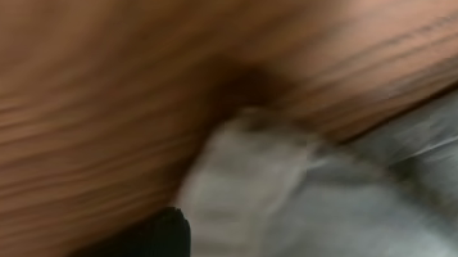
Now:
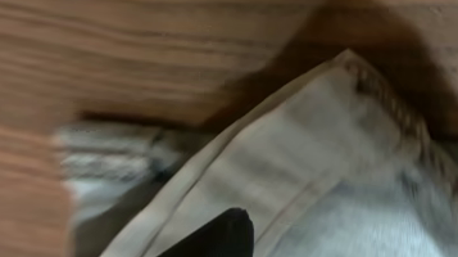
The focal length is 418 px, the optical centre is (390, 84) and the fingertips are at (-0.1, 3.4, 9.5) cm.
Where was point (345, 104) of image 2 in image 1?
[246, 143]
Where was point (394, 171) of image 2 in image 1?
[302, 171]
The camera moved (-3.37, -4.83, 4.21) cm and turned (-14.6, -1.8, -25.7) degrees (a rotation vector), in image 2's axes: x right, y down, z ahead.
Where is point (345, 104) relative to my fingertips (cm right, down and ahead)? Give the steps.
In image 1: (246, 143)
Lens distortion: small
With the camera's turn undone = (246, 143) rotated by (14.6, 1.8, 25.7) degrees = (270, -27)
Parallax in y = -27 − 104 = -131 px
Pixels from centre = -27 − 84 = -111 px
Depth = (focal length × move down − pixels from centre × move ahead) ÷ parallax = (418 × (-4.83) − (-111) × 4.21) ÷ (-131) = (-2018.94 − (-467.31)) ÷ (-131) = -1551.63 ÷ (-131) = 11.8 cm
Right of the camera = (x − centre x) × depth ÷ focal length = (345 − 390) × 11.8 ÷ 418 = -1.3 cm
Down from the camera = (y − centre y) × depth ÷ focal length = (104 − 84) × 11.8 ÷ 418 = 0.6 cm
From the fingertips = (right, down, depth) − fingertips = (-1.3, 0.6, 11.8) − (-0.1, 3.4, 9.5) = (-1.2, -2.8, 2.3) cm
Would the fingertips close on that exact spot? no
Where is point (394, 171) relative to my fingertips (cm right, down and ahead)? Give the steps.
In image 1: (302, 171)
Lens distortion: small
With the camera's turn undone = (302, 171) rotated by (14.6, 1.8, 25.7) degrees = (311, 24)
Parallax in y = 24 − 171 = -147 px
Pixels from centre = 24 − 84 = -60 px
Depth = (focal length × move down − pixels from centre × move ahead) ÷ parallax = (418 × (-4.83) − (-60) × 4.21) ÷ (-147) = (-2018.94 − (-252.6)) ÷ (-147) = -1766.34 ÷ (-147) = 12.0 cm
Right of the camera = (x − centre x) × depth ÷ focal length = (394 − 390) × 12.0 ÷ 418 = 0.1 cm
Down from the camera = (y − centre y) × depth ÷ focal length = (171 − 84) × 12.0 ÷ 418 = 2.5 cm
From the fingertips = (right, down, depth) − fingertips = (0.1, 2.5, 12.0) − (-0.1, 3.4, 9.5) = (0.2, -0.9, 2.5) cm
Would the fingertips close on that exact spot? no
